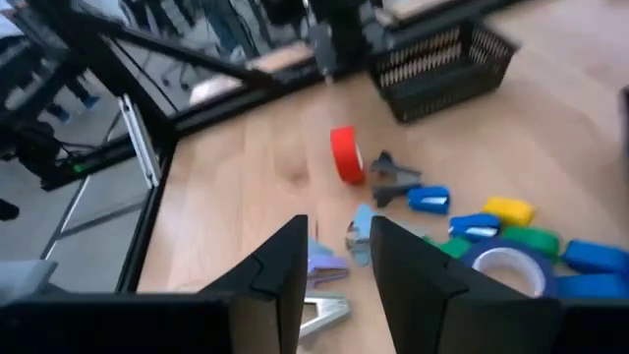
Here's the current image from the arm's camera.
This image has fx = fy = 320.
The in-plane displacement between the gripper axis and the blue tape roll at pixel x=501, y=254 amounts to thirteen centimetres to the right and eight centimetres down.
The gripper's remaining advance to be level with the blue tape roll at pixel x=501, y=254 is eleven centimetres.
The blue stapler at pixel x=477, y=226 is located twenty centimetres from the end effector's fingertips.
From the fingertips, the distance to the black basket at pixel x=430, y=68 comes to forty-one centimetres.
